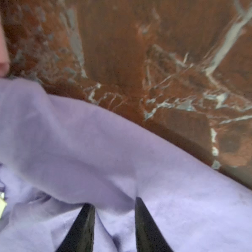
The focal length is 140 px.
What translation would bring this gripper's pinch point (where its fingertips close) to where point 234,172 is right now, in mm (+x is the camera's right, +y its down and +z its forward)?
(79, -22, 6)

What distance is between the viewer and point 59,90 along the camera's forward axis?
8.0 cm

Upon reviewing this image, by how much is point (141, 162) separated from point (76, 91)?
56 mm

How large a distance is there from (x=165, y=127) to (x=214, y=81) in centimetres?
3.4

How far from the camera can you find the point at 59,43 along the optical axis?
0.07 metres

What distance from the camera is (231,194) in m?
0.10

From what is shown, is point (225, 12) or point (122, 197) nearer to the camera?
point (225, 12)

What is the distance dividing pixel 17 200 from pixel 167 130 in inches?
4.44

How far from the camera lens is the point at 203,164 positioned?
92 millimetres

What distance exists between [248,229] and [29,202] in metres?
0.15

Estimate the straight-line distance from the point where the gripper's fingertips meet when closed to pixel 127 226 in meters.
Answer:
0.03

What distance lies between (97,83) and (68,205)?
7.4cm

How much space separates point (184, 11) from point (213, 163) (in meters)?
0.08

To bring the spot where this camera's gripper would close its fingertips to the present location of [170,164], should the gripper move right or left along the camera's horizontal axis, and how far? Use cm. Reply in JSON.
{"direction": "right", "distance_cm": 3.5}

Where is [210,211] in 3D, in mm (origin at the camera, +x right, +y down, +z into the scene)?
(57, 54, 102)

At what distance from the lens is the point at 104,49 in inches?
2.92

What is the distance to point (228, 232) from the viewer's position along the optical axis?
10.8 cm

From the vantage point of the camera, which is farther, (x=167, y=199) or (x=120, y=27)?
(x=167, y=199)

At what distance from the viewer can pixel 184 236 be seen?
0.362 ft

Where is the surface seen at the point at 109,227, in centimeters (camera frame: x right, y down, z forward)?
(-1.3, 7.4, 10.9)

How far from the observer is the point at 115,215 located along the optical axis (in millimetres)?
98

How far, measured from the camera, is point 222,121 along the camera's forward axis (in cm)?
8.8

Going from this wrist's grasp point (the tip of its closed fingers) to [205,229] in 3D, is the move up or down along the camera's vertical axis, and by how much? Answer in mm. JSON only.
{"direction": "down", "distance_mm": 19}

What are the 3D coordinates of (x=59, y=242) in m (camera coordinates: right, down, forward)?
(-0.052, 0.085, 0.106)
